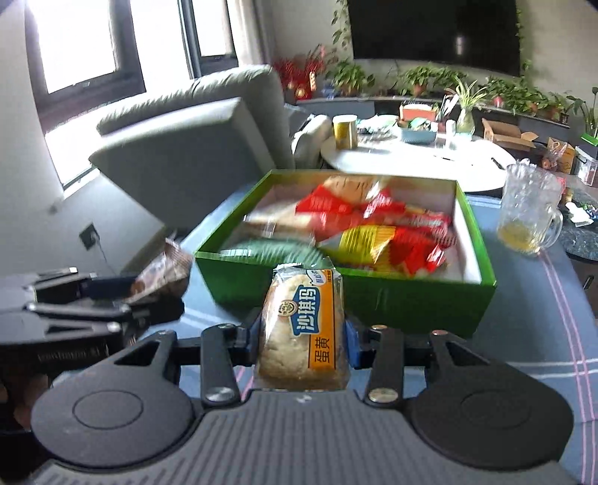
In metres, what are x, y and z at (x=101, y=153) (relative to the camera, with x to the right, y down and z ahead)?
(-0.556, -0.261, 0.590)

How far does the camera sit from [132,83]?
1040 mm

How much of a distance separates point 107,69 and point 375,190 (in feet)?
4.778

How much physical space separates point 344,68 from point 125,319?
2.419 m

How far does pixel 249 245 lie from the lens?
0.281 metres

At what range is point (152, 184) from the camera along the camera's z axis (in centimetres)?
71.3

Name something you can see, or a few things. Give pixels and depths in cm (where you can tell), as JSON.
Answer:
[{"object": "glass pitcher", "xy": [528, 209]}, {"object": "green box", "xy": [374, 294], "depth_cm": 21.2}]

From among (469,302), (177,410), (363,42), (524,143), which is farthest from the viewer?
(363,42)

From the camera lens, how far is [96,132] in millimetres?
622

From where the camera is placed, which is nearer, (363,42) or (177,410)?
(177,410)

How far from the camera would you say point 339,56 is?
1.993m

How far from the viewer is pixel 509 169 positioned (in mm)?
269

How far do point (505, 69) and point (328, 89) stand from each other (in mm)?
1683

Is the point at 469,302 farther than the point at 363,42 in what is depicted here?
No

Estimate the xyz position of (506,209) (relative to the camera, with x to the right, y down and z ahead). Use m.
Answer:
(0.259, -0.049, 0.281)

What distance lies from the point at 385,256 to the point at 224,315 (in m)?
0.173

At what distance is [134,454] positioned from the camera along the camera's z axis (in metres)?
0.032

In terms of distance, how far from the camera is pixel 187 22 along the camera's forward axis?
1285 mm
